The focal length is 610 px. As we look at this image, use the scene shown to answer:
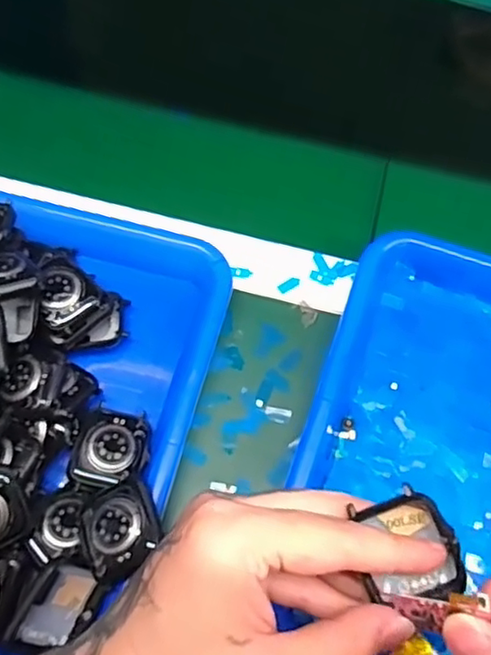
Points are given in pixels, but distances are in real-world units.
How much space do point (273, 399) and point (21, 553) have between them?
0.15 meters

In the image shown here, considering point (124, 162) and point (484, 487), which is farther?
point (124, 162)

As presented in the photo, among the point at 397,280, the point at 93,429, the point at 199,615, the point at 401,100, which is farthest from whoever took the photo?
the point at 401,100

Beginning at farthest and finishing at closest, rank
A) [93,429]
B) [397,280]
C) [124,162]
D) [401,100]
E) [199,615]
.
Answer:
[124,162] → [401,100] → [397,280] → [93,429] → [199,615]

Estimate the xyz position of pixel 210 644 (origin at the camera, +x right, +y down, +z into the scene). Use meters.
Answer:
(-0.011, 0.099, 0.200)

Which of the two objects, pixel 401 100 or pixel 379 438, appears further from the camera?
pixel 401 100

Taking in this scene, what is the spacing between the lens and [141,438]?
0.34 m

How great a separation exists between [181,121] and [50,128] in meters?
0.31

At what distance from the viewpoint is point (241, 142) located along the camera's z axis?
1.39 m

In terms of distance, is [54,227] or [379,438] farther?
[54,227]

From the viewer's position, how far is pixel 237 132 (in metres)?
1.43

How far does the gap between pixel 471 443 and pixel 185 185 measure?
49.38 inches

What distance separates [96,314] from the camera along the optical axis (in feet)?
1.17

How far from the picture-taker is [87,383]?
1.119 feet

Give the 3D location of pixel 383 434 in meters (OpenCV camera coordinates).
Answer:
(0.079, 0.060, 0.348)

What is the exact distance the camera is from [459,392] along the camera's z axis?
0.36m

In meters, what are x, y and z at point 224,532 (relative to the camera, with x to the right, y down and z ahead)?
(-0.006, 0.067, 0.206)

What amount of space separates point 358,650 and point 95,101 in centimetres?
139.5

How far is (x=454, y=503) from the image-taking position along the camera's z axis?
1.090 feet

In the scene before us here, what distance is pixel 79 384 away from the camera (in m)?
0.34

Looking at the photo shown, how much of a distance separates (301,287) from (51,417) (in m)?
0.17

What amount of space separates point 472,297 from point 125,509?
0.798 feet

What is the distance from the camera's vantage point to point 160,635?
202 mm
